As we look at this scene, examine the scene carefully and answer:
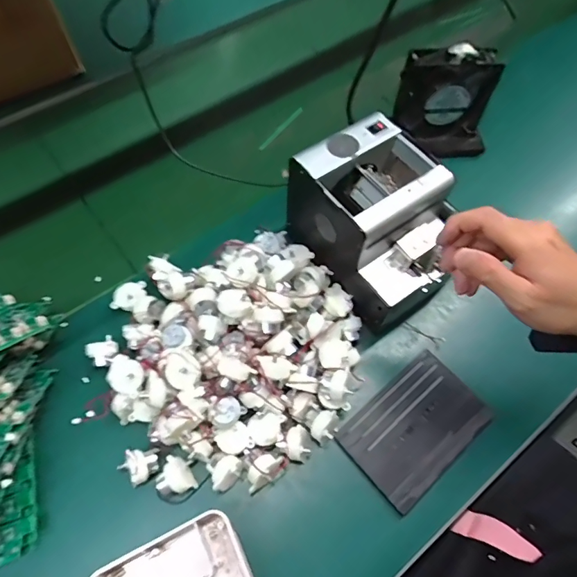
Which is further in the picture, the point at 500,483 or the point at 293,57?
the point at 293,57

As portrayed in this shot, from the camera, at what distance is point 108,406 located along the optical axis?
0.445 metres

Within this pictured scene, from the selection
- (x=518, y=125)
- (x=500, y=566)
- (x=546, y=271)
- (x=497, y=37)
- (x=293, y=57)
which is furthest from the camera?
(x=293, y=57)

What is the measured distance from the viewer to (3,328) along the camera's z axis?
427 mm

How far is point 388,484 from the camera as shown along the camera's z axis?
42.4 cm

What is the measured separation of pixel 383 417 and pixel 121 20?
1.602ft

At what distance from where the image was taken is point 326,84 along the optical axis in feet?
2.352

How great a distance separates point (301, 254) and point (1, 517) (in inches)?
15.59

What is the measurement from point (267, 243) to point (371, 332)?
162mm

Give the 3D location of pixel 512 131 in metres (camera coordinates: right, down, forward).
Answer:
(0.357, -0.250, 0.677)

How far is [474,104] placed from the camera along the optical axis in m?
0.589

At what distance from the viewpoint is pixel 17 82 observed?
0.690 meters

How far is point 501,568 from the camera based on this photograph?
46.4 centimetres

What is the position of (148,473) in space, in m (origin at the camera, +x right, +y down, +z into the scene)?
(-0.137, 0.181, 0.418)

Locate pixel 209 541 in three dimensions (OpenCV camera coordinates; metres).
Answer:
(-0.075, 0.241, 0.404)

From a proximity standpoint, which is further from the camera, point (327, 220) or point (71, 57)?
point (71, 57)

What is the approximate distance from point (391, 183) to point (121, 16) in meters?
0.335

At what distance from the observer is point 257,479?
412 millimetres

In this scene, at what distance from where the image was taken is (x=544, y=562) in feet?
1.498

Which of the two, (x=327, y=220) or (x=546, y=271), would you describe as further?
(x=327, y=220)

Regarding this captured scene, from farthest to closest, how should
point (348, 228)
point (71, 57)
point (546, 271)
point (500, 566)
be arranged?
point (71, 57) → point (500, 566) → point (348, 228) → point (546, 271)

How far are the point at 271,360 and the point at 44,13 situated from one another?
0.649m

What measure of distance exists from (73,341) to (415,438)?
399 millimetres
